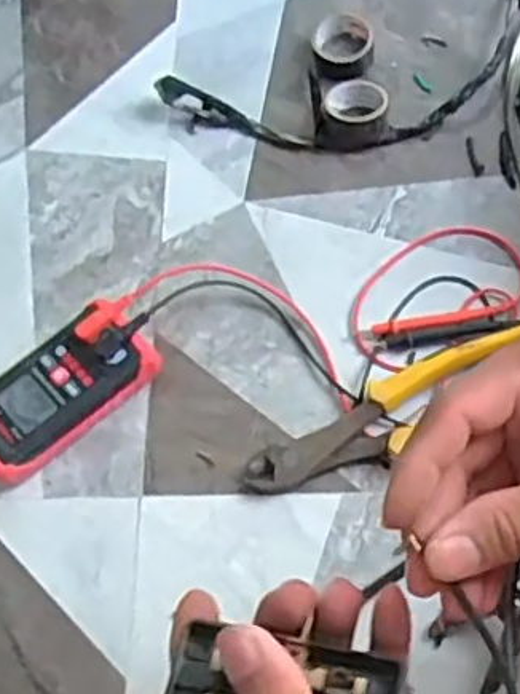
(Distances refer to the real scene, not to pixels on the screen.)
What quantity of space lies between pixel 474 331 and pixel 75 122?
323mm

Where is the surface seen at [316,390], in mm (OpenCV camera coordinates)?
(37, 29, 576)

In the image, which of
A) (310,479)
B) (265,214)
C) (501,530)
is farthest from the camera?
(265,214)

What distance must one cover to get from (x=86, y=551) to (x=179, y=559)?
57 mm

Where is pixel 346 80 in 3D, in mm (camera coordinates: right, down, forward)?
(64, -182, 652)

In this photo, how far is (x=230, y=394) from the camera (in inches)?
23.15

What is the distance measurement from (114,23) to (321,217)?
22.1cm

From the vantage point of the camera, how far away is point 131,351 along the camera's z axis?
57.8cm

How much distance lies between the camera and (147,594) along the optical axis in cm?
54.0

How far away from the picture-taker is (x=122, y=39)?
2.324ft

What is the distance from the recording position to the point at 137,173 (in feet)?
2.175

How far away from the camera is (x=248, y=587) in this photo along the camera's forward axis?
1.741 ft

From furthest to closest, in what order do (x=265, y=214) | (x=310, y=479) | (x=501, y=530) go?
(x=265, y=214) → (x=310, y=479) → (x=501, y=530)

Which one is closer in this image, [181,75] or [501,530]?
[501,530]

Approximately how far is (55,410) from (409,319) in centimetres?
22.7

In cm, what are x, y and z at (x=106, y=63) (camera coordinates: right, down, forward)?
(-10.5, -19.9, 70.2)

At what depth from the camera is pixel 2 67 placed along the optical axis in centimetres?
71.4

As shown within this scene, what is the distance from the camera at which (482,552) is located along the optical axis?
269mm

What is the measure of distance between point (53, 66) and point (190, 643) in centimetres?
51.5

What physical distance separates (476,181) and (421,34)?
0.122 meters

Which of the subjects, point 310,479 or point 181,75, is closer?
point 310,479

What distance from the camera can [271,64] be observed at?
0.672m
